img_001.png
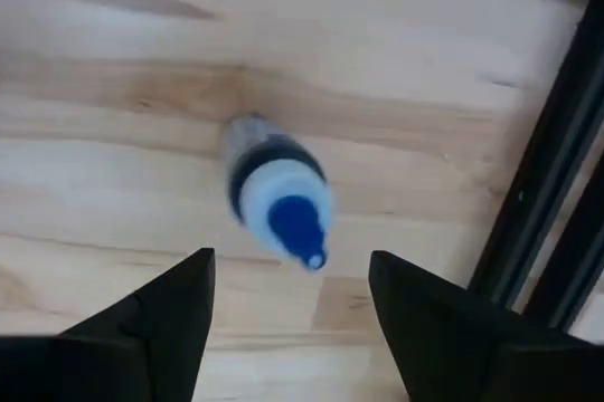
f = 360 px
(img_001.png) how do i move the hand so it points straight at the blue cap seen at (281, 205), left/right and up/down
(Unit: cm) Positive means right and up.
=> -0.4, +1.7
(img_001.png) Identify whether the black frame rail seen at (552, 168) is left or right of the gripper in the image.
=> right
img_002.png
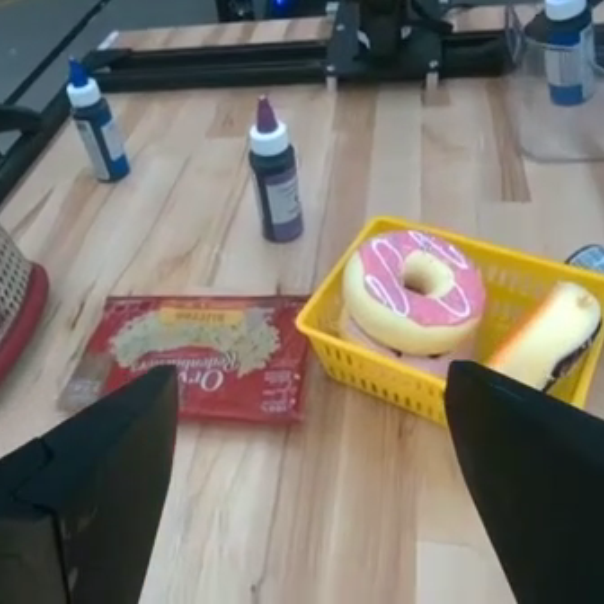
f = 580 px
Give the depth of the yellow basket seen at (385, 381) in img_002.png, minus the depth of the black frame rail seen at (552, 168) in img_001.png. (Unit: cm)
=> 11.6
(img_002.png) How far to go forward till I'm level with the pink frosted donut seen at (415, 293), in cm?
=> 21.4
